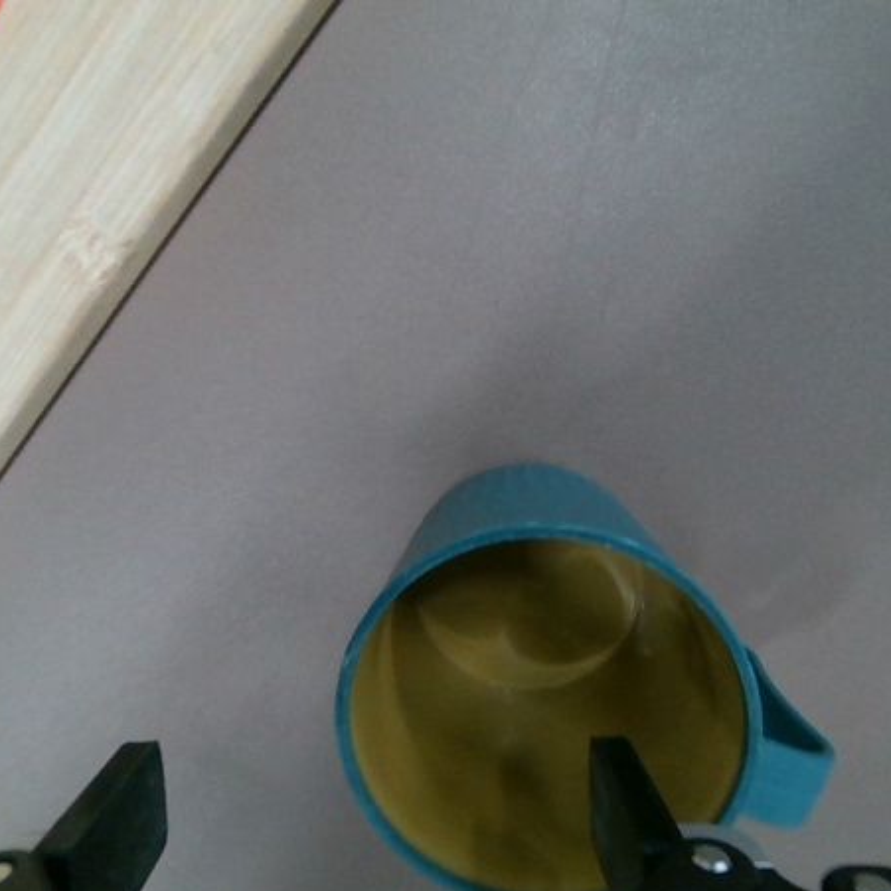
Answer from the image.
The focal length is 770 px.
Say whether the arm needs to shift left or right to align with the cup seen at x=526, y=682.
The cup seen at x=526, y=682? right.

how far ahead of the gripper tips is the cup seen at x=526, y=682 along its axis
Approx. 7.5cm.

